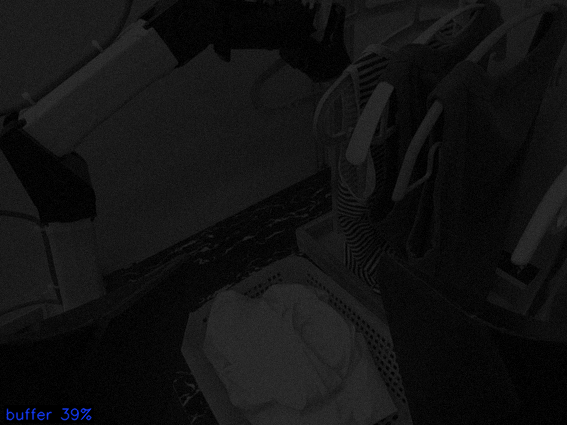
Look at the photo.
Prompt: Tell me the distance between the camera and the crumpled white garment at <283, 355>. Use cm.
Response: 49.0 cm.

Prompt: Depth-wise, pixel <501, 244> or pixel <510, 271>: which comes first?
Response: Pixel <501, 244>.

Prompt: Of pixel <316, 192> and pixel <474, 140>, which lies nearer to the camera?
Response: Pixel <474, 140>.

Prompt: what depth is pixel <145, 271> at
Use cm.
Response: 82.9 cm.

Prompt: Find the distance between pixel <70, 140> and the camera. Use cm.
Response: 39.2 cm.

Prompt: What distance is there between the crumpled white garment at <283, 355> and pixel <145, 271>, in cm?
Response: 48.1 cm.

